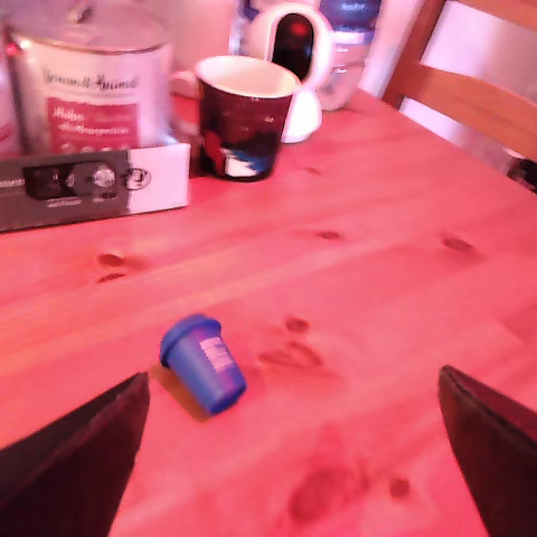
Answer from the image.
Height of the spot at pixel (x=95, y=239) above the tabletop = 0 cm.
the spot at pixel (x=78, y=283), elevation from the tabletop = 0 cm.
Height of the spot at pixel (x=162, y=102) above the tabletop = 8 cm.
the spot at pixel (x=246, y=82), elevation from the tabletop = 7 cm.
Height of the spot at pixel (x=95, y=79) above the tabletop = 10 cm.
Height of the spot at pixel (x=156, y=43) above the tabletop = 12 cm.
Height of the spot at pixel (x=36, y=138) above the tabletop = 6 cm.
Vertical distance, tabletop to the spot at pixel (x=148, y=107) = 8 cm.
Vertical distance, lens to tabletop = 22 cm.
